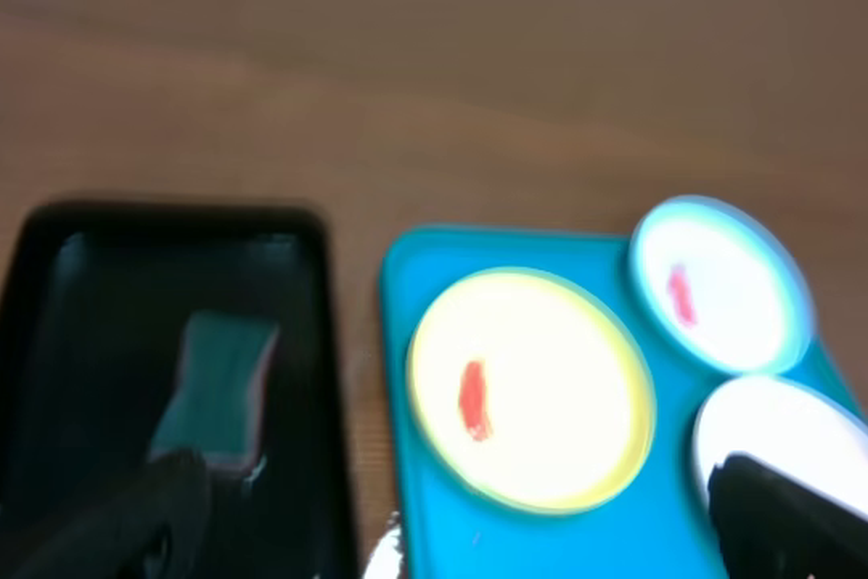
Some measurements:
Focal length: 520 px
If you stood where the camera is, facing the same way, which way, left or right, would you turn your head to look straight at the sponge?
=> left
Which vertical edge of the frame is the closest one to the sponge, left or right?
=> left
